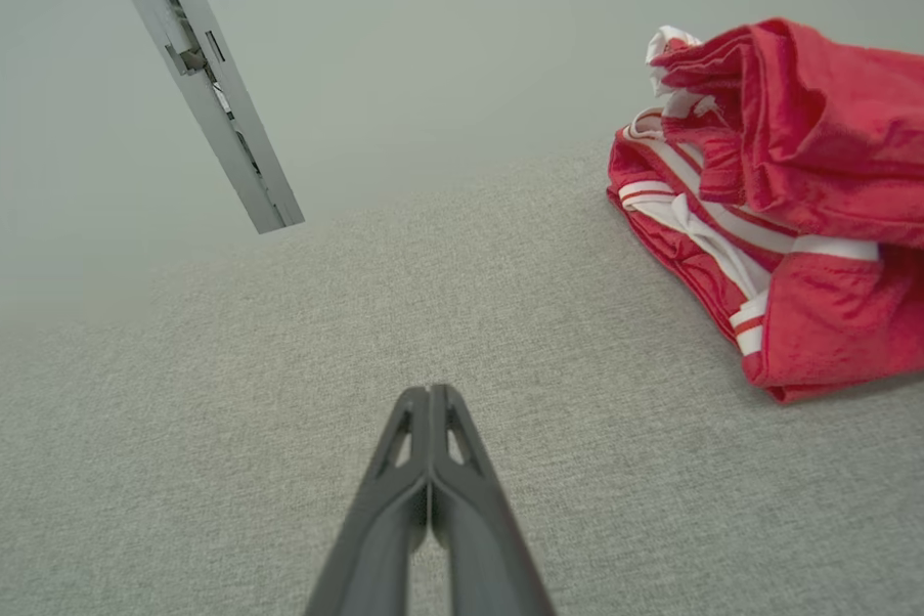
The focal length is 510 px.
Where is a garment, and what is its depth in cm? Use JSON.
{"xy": [840, 173], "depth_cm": 15.5}
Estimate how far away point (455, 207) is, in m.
0.368
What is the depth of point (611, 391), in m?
0.205
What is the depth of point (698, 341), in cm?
21.2
